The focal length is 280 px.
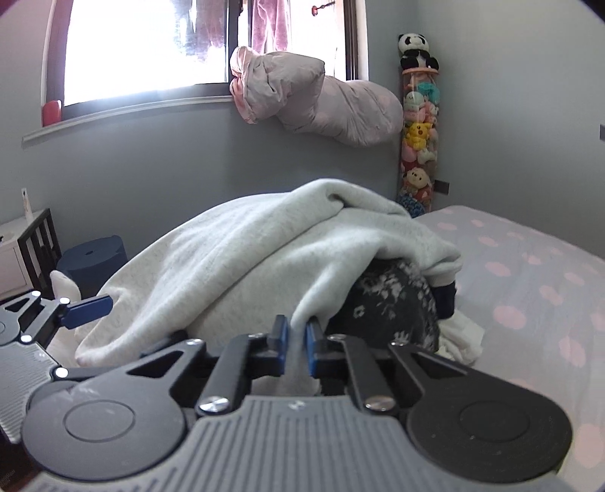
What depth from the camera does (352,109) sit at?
1.36 metres

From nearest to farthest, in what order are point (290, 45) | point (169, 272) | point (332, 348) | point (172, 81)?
point (332, 348) → point (169, 272) → point (172, 81) → point (290, 45)

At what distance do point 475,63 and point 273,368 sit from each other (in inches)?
83.52

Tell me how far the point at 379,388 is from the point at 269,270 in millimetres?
112

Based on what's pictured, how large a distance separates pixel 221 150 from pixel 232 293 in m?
1.14

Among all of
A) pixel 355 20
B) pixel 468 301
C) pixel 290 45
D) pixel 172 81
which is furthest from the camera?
pixel 290 45

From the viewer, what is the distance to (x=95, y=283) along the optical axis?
0.67 metres

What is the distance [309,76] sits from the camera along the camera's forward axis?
999mm

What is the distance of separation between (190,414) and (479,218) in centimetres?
108.9

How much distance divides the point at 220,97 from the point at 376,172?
113.1cm

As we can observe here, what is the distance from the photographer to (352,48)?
1.50m

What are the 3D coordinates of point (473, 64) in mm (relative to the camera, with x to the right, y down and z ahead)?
(1168, -1245, 1293)

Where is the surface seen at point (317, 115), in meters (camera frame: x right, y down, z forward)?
(0.090, -0.637, 1.222)

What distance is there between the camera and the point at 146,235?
3.523 feet

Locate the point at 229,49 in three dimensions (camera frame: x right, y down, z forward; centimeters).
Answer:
(-36.0, -103.8, 114.8)

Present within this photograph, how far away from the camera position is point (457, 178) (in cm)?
172.2

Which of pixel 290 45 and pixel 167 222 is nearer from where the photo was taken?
pixel 167 222

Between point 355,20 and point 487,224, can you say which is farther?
point 355,20

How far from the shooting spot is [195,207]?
1.18 metres

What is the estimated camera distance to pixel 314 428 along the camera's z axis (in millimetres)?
47

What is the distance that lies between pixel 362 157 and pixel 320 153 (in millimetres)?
340

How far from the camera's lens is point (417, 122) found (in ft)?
5.34
